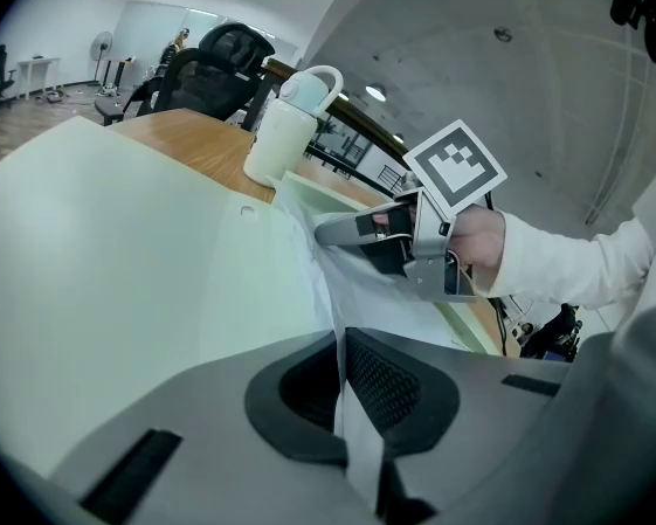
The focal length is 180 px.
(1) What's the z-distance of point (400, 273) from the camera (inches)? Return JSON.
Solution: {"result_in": 8.0}
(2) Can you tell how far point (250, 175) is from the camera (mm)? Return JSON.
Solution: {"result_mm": 249}
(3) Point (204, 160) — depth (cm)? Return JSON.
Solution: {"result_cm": 21.8}
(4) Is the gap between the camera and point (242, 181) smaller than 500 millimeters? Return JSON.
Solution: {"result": true}
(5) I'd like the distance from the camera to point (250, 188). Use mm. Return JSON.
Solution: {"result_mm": 234}
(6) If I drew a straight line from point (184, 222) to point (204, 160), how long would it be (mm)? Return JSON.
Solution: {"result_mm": 163}
